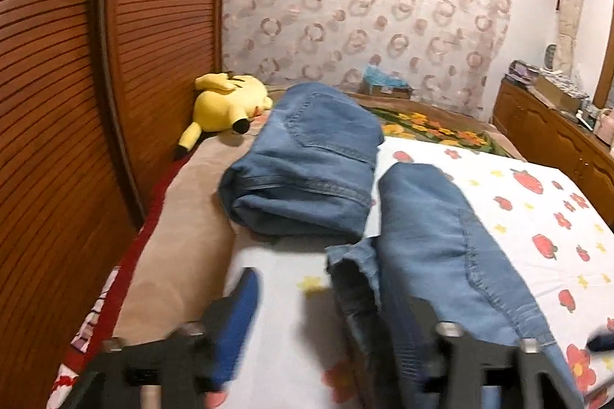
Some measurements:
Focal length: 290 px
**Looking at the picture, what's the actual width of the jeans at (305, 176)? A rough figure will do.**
About 133 mm.

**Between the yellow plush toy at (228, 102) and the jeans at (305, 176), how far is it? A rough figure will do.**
About 689 mm.

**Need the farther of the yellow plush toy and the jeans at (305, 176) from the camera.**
The yellow plush toy.

